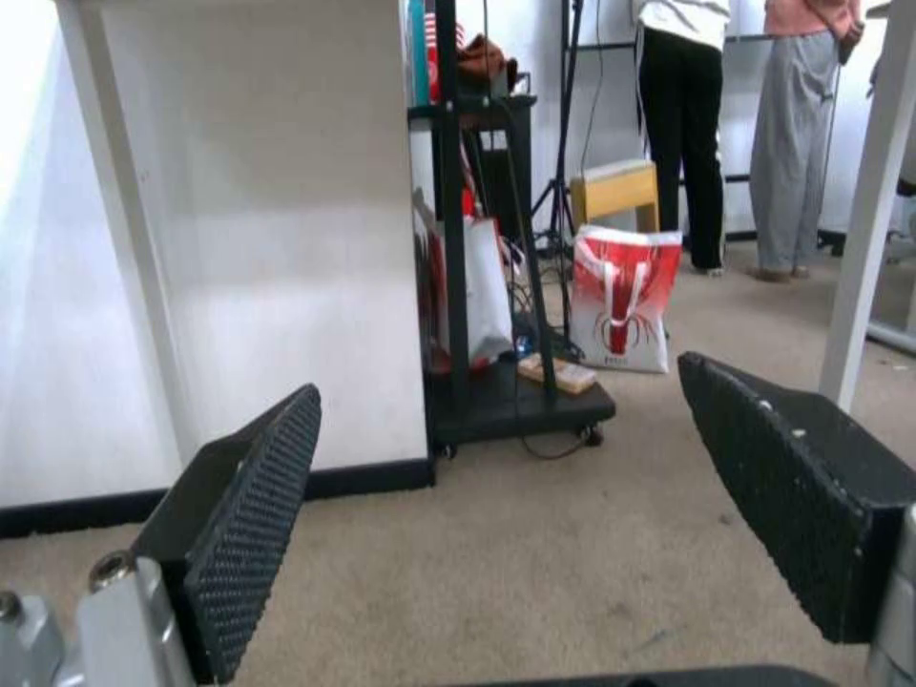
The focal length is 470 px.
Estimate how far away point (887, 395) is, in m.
1.143
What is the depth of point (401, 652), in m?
0.618
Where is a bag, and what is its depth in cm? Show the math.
Location: (625, 270)
Opposite edges: (573, 295), (667, 302)
Size in the image = √((667 − 573)² + (302 − 295)²) = 94 px
True size ≈ 25.7 cm
Depth = focal length × true size ÷ size in the image = 470 × 25.7 ÷ 94 = 128.5 cm
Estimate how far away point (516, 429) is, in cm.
100.2
